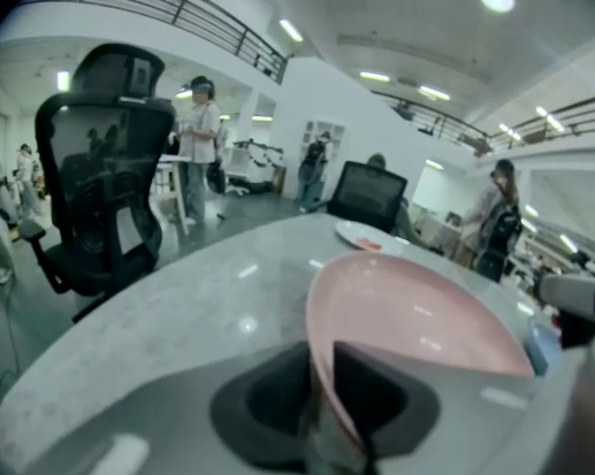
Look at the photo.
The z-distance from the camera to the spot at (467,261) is 1023mm.
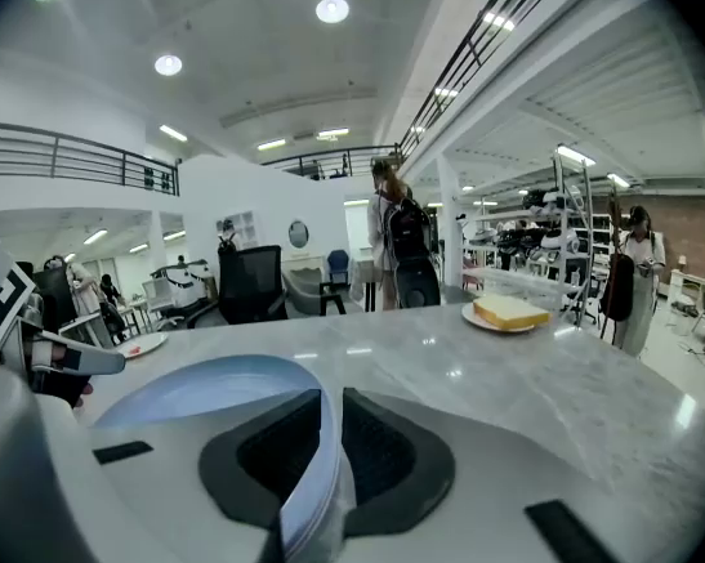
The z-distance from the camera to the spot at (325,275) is 3793mm.
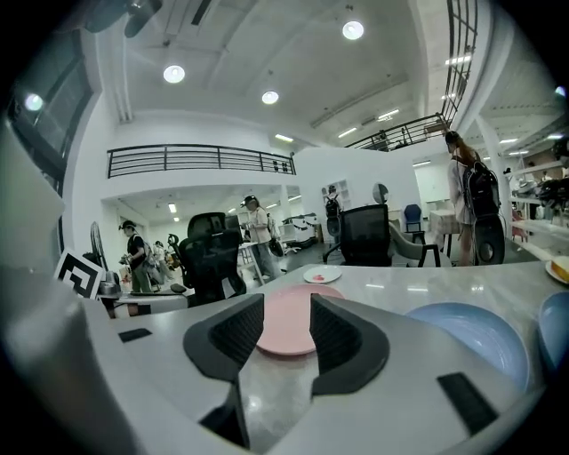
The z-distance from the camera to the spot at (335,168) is 3824mm.
